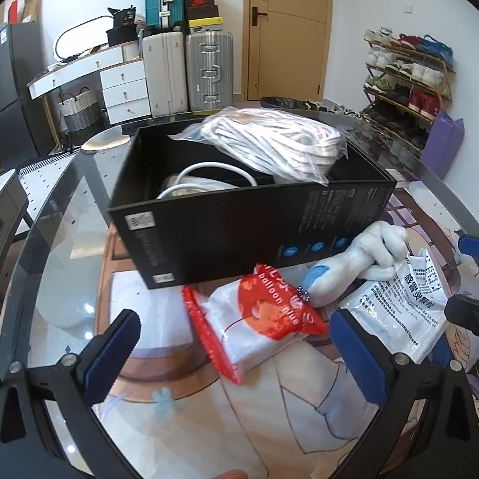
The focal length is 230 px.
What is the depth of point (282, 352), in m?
0.125
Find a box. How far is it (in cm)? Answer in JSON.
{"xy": [211, 235], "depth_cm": 12.2}
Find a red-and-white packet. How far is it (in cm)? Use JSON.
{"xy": [256, 315], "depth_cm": 11.8}
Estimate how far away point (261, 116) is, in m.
0.151
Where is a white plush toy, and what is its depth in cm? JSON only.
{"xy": [381, 245], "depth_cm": 12.7}
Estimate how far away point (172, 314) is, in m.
0.139
